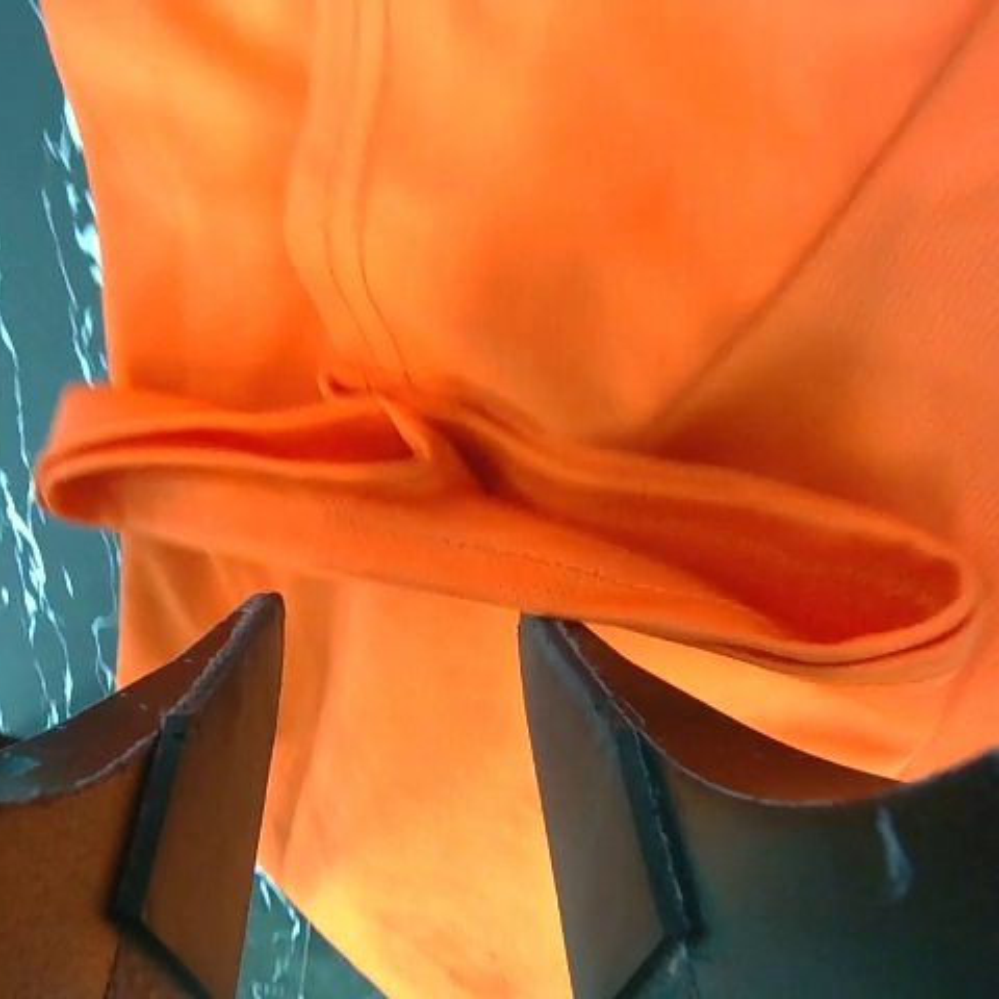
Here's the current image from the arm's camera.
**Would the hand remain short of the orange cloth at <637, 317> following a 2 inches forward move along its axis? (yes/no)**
no

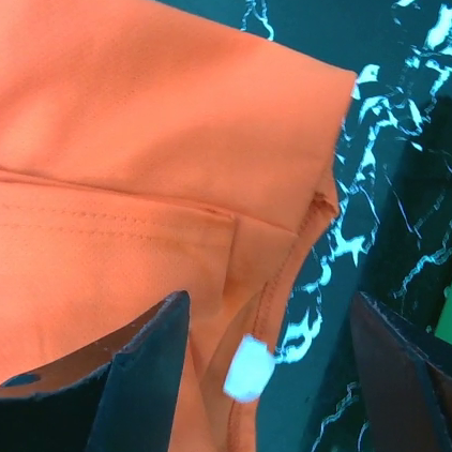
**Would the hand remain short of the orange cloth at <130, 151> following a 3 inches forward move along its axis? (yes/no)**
no

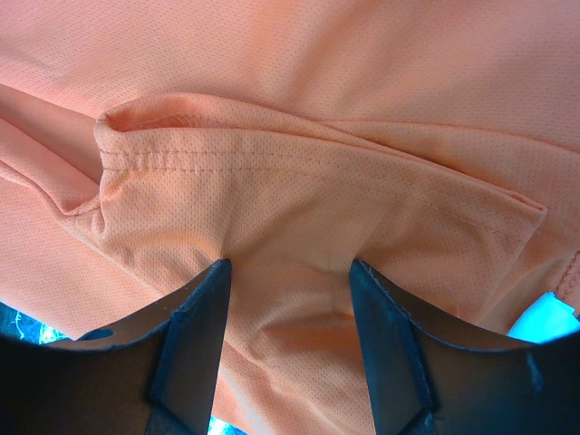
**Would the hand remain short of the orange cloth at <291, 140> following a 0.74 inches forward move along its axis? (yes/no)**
yes

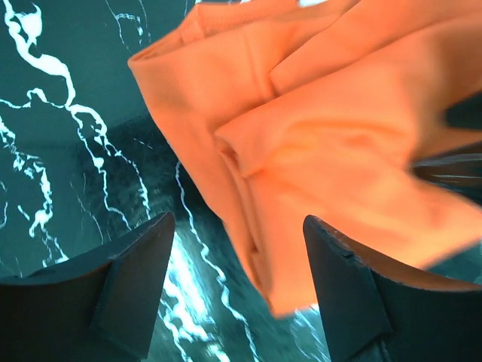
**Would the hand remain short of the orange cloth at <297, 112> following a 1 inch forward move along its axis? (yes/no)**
yes

